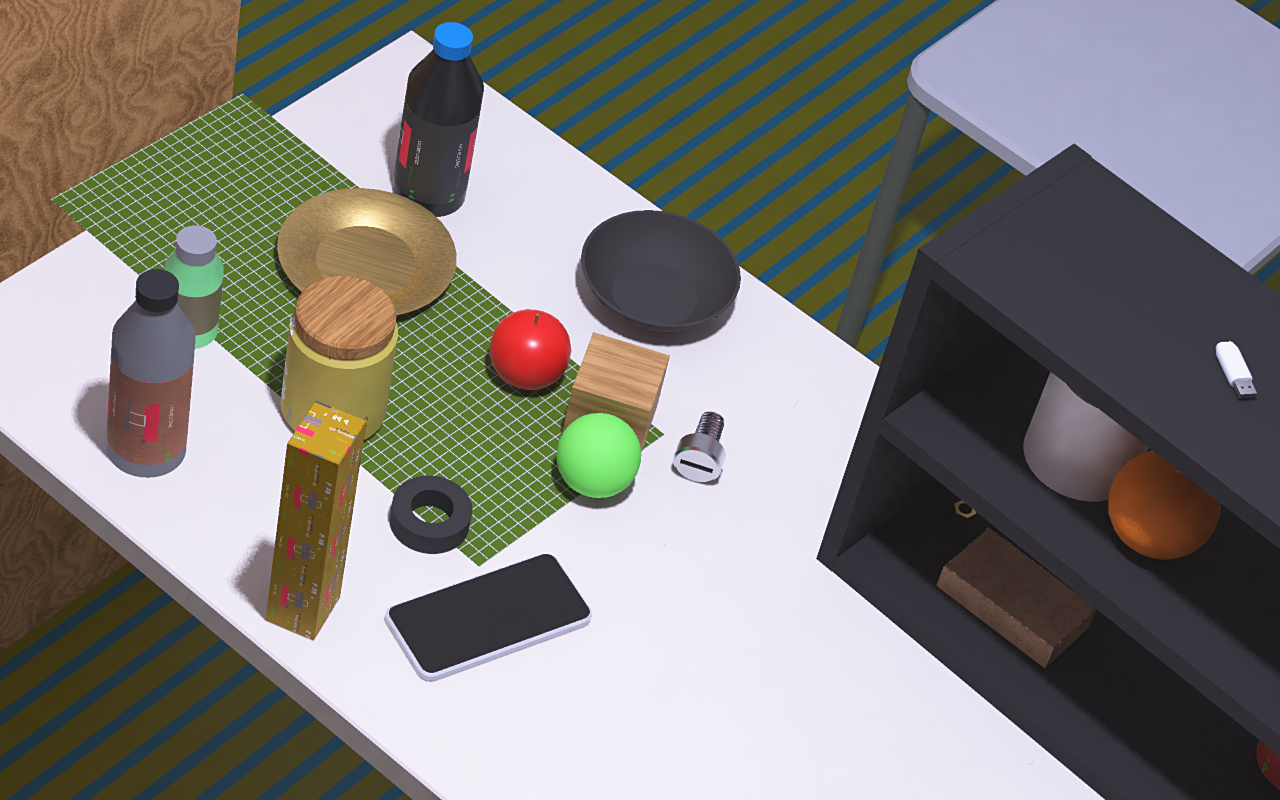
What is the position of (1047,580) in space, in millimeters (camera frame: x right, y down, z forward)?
(304, 135, 2265)

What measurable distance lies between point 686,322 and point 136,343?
486 millimetres

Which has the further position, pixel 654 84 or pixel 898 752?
pixel 654 84

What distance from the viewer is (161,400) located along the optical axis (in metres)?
2.181

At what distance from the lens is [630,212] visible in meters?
2.464

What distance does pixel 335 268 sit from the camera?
7.907ft

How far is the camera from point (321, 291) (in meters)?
2.241

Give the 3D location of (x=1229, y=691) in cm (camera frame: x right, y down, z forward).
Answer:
(39.8, 19.7, 204.6)

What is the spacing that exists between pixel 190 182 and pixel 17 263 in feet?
1.191

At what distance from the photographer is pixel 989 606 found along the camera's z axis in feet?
7.370

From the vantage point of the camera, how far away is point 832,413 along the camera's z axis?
7.875 feet

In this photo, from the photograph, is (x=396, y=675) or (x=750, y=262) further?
(x=750, y=262)

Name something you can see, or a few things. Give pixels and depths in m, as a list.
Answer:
- nut [960, 515]: 2.317 m
- plate [369, 245]: 2.433 m

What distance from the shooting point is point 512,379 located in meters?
2.335

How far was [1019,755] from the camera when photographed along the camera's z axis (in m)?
2.203

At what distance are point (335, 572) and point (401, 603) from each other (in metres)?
0.067

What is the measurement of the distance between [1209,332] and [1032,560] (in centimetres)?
29.9
